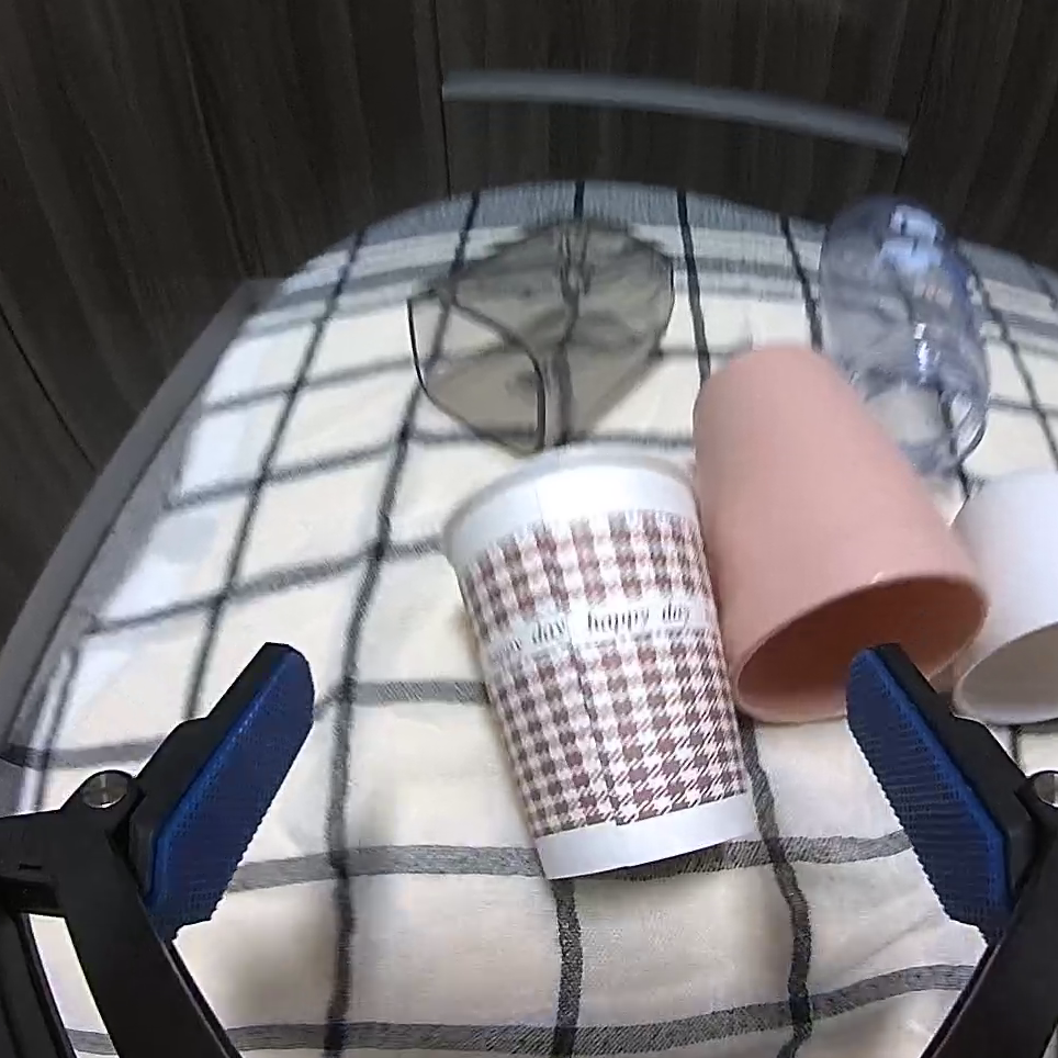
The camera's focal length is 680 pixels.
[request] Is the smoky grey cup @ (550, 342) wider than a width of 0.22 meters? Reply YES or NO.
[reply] NO
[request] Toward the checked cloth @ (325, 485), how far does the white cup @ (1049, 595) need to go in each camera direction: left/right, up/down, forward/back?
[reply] 0.225 meters to the left, 0.028 meters up, 0.090 meters forward
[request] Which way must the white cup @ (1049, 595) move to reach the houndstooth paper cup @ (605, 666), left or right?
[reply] left
